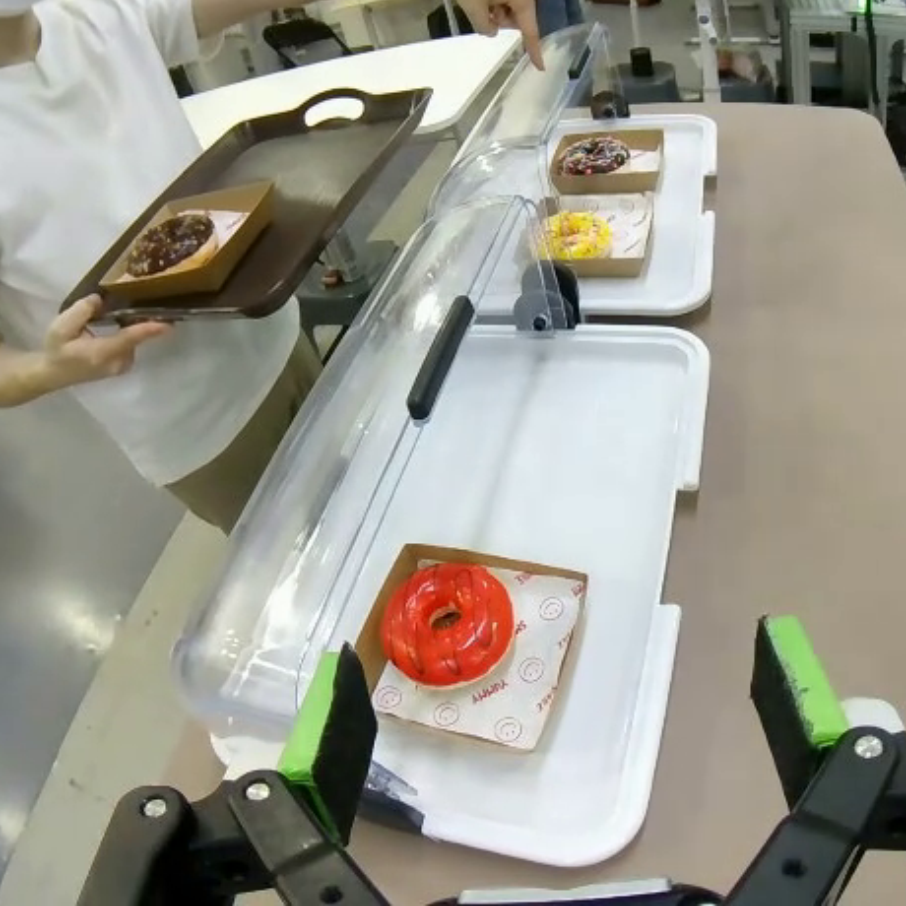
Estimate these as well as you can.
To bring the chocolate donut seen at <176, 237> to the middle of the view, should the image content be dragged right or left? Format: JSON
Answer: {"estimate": "right"}
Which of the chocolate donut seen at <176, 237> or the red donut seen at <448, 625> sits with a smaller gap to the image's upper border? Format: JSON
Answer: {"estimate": "the chocolate donut"}
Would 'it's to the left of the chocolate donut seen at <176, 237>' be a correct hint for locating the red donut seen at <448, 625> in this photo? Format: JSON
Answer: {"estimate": "no"}
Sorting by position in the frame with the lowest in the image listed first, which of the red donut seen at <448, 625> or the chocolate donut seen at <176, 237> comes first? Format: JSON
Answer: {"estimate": "the red donut"}
